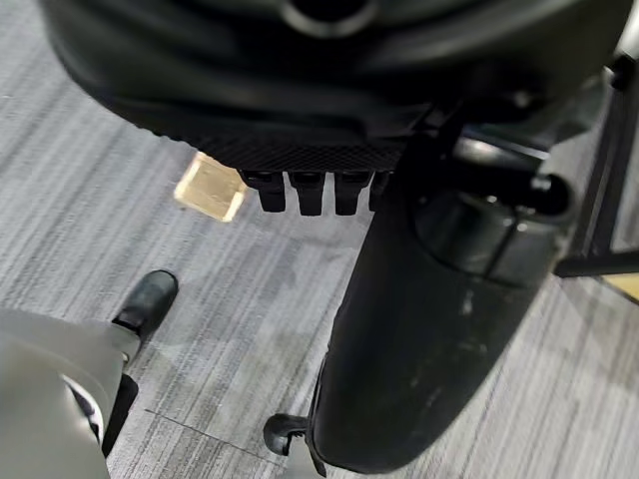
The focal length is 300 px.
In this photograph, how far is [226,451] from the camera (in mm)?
566

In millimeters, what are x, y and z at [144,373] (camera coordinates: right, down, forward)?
(-351, 224, 555)

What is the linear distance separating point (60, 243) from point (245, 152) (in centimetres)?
67.8

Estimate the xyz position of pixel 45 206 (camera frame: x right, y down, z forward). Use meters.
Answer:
(-0.538, -0.085, 0.555)

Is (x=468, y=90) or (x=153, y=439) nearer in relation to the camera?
(x=468, y=90)

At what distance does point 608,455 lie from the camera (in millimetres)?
719

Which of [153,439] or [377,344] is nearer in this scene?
[377,344]

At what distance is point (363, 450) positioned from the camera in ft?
0.259

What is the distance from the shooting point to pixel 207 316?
0.582 metres

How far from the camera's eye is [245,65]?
0.045m

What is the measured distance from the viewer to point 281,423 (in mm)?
569

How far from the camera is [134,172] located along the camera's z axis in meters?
0.589

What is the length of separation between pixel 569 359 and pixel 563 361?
1.8cm

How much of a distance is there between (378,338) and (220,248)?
58.9 cm

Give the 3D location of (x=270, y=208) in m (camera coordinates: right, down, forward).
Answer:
(-0.039, -0.026, 0.180)

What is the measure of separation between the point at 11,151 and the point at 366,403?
2.676 ft

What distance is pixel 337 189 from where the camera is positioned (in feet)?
0.455

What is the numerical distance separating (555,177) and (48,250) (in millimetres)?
748

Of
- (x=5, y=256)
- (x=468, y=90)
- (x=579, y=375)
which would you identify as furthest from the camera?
(x=579, y=375)

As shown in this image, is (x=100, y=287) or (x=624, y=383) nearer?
(x=100, y=287)

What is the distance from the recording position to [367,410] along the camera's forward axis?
7.0cm

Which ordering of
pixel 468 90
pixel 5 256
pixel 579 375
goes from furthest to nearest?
pixel 579 375 > pixel 5 256 > pixel 468 90

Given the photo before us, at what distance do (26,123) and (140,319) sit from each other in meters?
0.448
